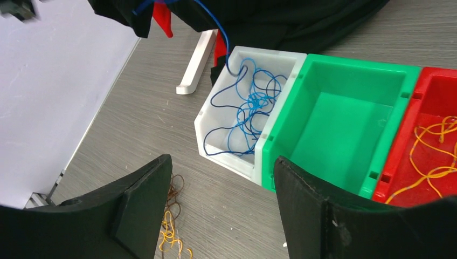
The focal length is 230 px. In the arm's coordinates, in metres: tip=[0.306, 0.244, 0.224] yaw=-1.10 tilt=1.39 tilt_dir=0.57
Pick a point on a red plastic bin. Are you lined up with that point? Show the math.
Red plastic bin: pixel (432, 105)
Where the gripper would land if it went straight down: (294, 210)
Offset right in the image: about 0.175 m
Offset up in the image: about 0.094 m
Image right, in the arm's axes = (cos(yaw), sin(yaw)) = (cos(-1.10), sin(-1.10)) = (0.454, -0.891)
Image up, in the arm's axes = (-sin(yaw), cos(yaw)) = (0.891, 0.454)
Move = offset right * image right + offset up * image up = 0.175 * (0.454, -0.891) + 0.094 * (0.891, 0.454) = (0.163, -0.113) m
Goal = tip + move = (0.306, 0.244) + (0.163, -0.113) = (0.469, 0.131) m
Distance to move = sqrt(0.163^2 + (-0.113)^2) = 0.198 m
Lined up (within 0.02 m)? 0.198 >= 0.02, so no
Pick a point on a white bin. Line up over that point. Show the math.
White bin: pixel (281, 62)
Where the gripper would land if it went straight down: (294, 210)
Offset right in the image: about 0.025 m (measured in the arm's xy plane; from this camera angle, the point appears left of the landing spot)
Offset up in the image: about 0.188 m
Image right, in the arm's axes = (cos(yaw), sin(yaw)) = (cos(-1.10), sin(-1.10)) = (0.454, -0.891)
Image up, in the arm's axes = (-sin(yaw), cos(yaw)) = (0.891, 0.454)
Move = offset right * image right + offset up * image up = 0.025 * (0.454, -0.891) + 0.188 * (0.891, 0.454) = (0.179, 0.063) m
Goal = tip + move = (0.306, 0.244) + (0.179, 0.063) = (0.485, 0.307) m
Distance to move = sqrt(0.179^2 + 0.063^2) = 0.190 m
Lined up before the move (within 0.02 m)? 0.190 >= 0.02, so no
